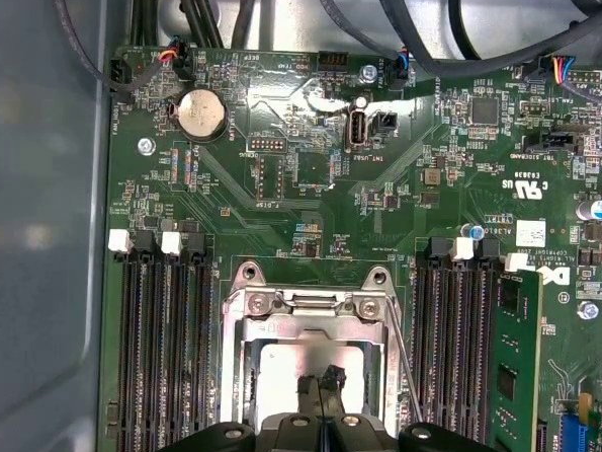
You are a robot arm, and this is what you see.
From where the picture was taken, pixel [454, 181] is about 17.7 cm away.
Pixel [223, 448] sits 9.8 cm from the camera.
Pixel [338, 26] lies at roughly 19.1 cm from the camera.
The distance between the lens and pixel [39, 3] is 12.5 cm.
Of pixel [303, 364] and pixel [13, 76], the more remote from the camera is pixel [303, 364].
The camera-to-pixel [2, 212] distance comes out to 11.2 cm.
